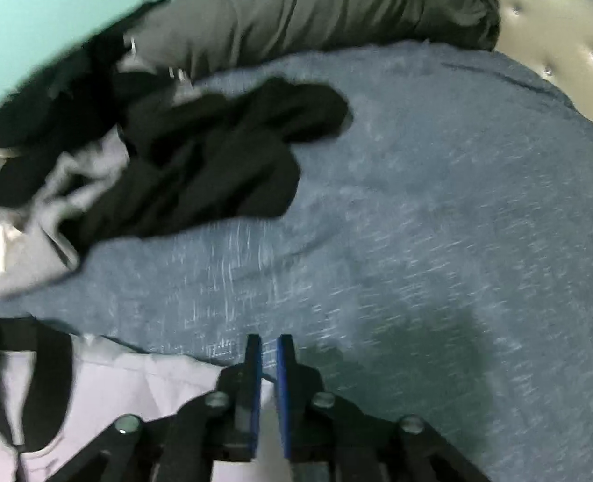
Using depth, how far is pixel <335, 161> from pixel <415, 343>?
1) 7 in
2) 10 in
1)
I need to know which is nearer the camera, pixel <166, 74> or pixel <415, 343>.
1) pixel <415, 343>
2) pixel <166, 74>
1)
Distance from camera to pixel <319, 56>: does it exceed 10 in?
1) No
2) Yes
2)
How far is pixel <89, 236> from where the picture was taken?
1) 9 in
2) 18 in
1)
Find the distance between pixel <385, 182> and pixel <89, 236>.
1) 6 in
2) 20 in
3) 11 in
3)
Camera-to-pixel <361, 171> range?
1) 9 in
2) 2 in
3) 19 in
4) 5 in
1)
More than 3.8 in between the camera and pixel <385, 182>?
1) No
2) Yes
2)
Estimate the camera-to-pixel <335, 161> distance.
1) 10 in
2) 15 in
1)
